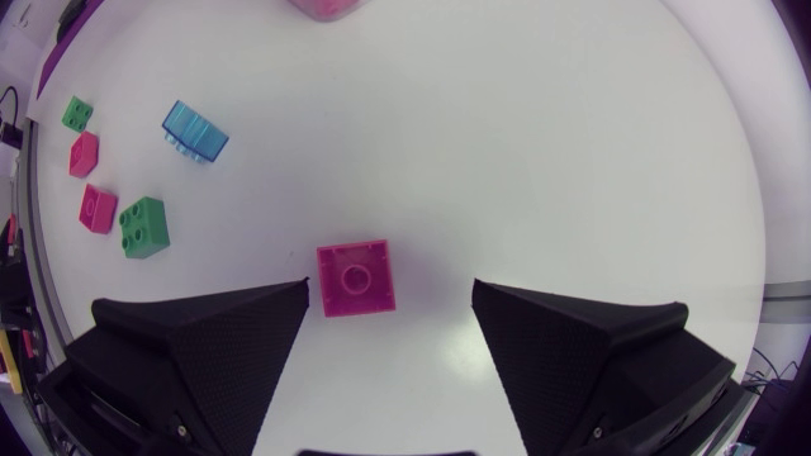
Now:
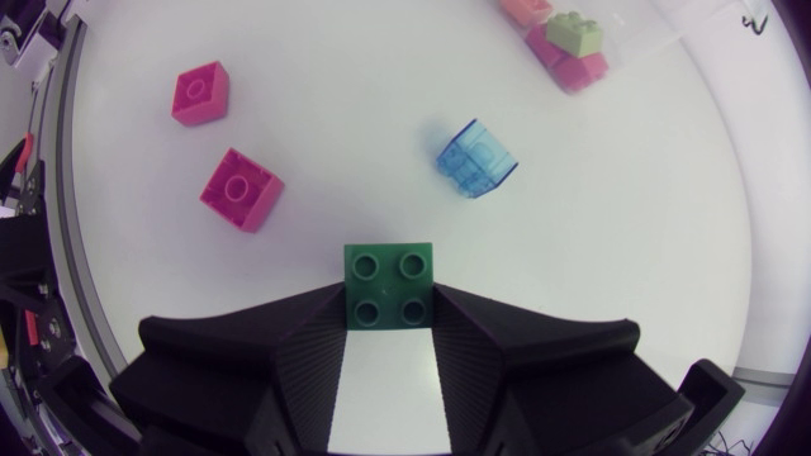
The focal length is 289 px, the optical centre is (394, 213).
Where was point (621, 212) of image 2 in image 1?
[419, 115]
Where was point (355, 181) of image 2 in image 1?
[146, 181]
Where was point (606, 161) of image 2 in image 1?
[385, 66]
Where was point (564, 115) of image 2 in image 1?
[318, 46]
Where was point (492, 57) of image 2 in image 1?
[246, 34]
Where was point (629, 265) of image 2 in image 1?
[453, 179]
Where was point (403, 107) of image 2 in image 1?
hidden
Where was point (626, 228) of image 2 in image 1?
[435, 132]
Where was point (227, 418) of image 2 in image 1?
on the gripper
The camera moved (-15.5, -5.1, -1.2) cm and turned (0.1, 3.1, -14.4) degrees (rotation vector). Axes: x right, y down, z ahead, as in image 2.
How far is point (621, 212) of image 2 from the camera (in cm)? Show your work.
In image 1: (419, 115)
Lens distortion: too large to triangulate
Depth ~ 17.2 cm
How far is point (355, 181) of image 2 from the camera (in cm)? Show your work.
In image 1: (146, 181)
Lens distortion: too large to triangulate
Depth ~ 15.4 cm
